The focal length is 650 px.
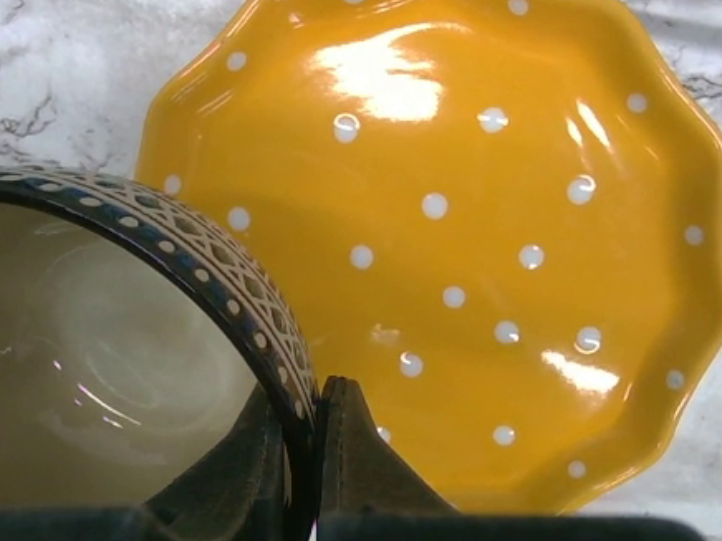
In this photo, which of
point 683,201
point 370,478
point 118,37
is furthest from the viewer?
point 118,37

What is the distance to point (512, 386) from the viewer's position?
225 millimetres

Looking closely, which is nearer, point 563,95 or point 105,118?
point 563,95

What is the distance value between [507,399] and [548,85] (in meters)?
0.104

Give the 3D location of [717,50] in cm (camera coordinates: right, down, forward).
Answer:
(13.3, -8.2, 24.9)

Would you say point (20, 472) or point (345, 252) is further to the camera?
point (345, 252)

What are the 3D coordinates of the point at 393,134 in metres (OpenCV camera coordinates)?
(0.010, -0.043, 0.213)

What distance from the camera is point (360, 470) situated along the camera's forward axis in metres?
0.091

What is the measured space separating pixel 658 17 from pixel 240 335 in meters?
0.220

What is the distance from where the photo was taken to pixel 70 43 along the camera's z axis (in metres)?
0.255

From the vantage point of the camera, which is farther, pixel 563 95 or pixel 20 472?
pixel 563 95

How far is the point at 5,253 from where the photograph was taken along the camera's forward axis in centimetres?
14.7

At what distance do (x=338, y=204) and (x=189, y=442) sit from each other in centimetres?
9.3

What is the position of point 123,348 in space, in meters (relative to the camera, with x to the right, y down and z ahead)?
(-0.062, 0.020, 0.167)

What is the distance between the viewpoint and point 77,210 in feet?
0.328

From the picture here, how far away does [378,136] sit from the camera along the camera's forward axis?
213 millimetres

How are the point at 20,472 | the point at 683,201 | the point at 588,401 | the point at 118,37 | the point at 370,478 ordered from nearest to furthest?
the point at 370,478
the point at 20,472
the point at 683,201
the point at 588,401
the point at 118,37

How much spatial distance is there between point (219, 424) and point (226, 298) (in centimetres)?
7.0

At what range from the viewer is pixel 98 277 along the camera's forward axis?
160mm

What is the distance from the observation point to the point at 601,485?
0.705ft

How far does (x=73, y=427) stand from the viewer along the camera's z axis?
16.8cm

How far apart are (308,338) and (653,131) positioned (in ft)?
0.423
